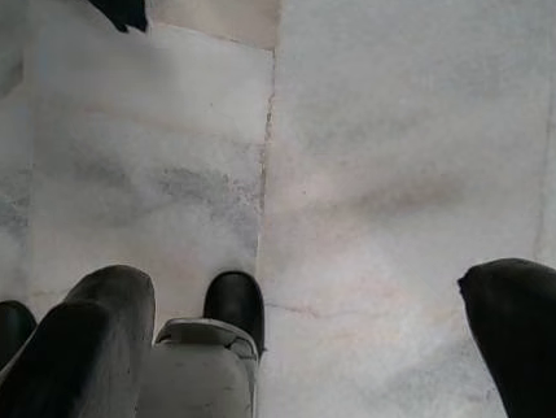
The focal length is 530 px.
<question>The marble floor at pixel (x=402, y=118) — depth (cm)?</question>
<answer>60.6</answer>
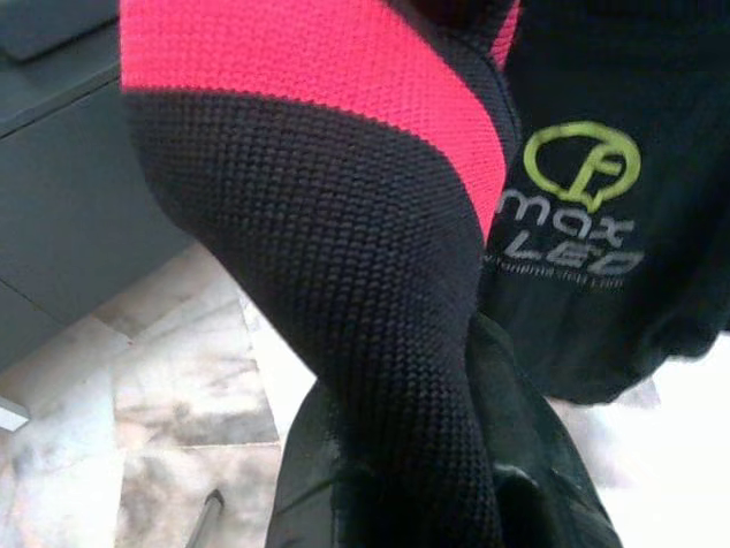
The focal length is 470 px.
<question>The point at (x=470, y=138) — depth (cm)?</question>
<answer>6.6</answer>
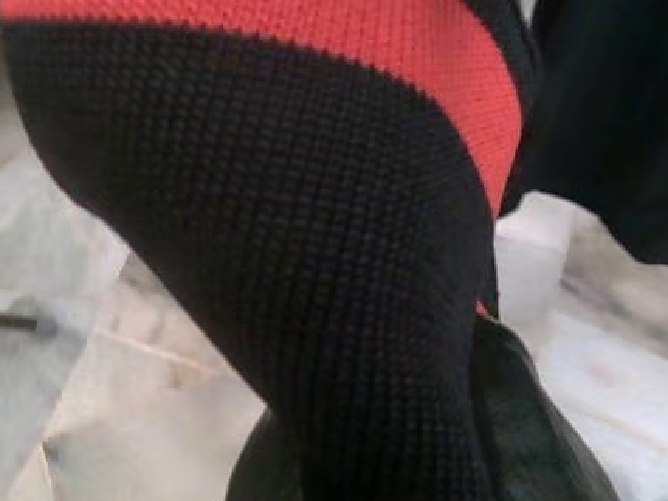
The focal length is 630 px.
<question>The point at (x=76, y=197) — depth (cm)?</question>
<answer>7.0</answer>
